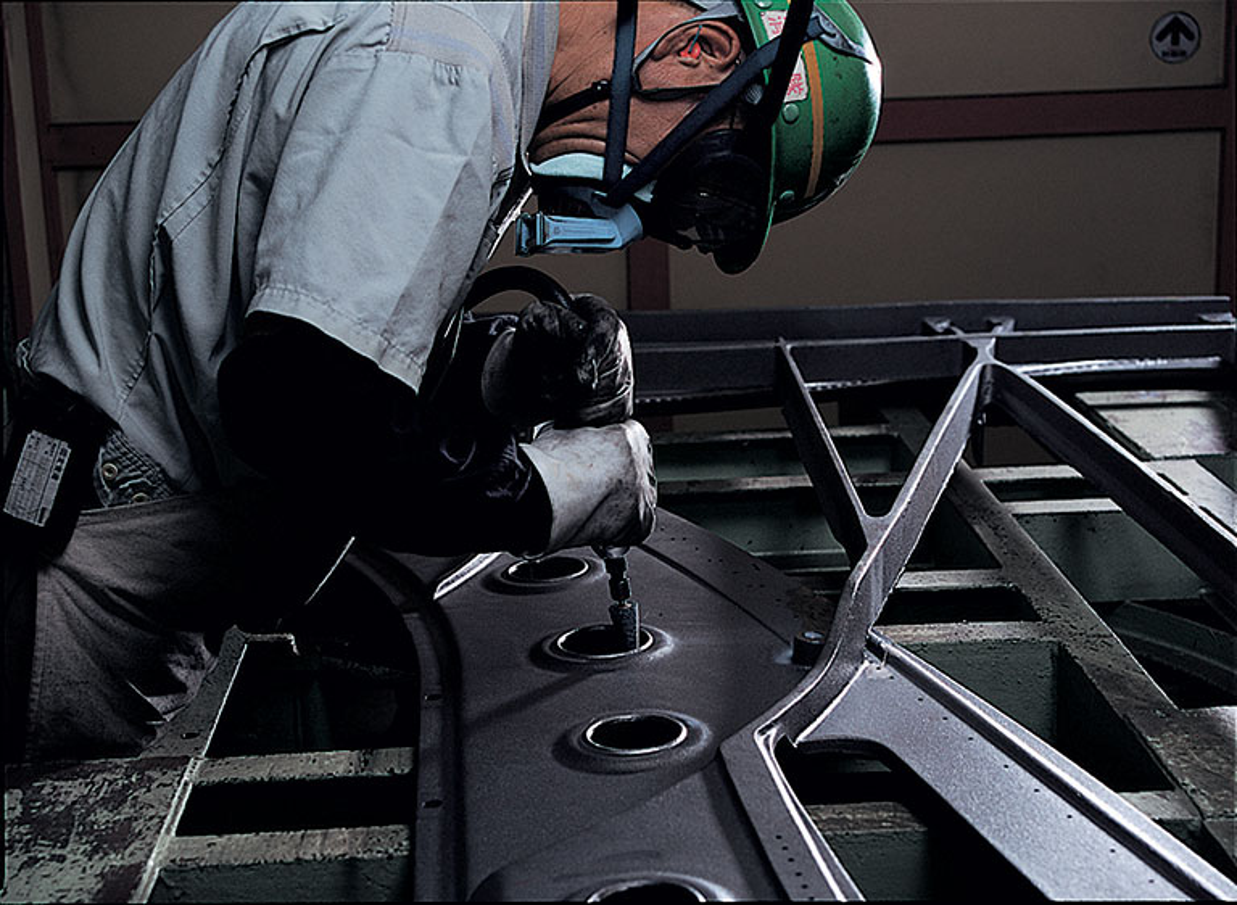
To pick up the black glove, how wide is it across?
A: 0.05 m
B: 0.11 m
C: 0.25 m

B

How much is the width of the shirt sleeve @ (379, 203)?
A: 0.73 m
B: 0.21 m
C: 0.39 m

B

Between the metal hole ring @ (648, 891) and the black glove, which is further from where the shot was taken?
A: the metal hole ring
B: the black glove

B

